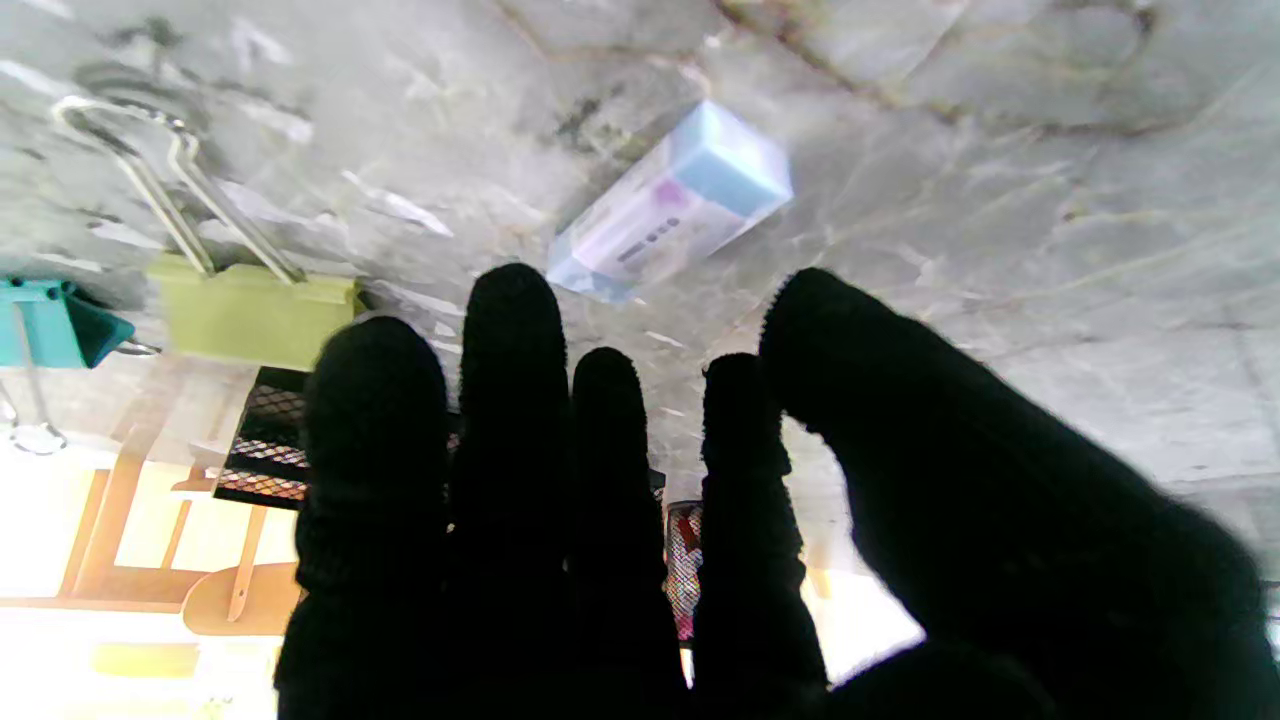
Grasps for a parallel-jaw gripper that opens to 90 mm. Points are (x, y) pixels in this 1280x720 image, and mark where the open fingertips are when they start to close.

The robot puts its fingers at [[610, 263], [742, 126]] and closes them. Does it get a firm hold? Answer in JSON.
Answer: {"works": false, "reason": "finger_hits_object"}

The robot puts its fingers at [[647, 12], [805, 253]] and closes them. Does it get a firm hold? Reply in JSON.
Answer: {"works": true}

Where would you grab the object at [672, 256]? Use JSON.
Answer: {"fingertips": [[556, 162], [727, 263]]}

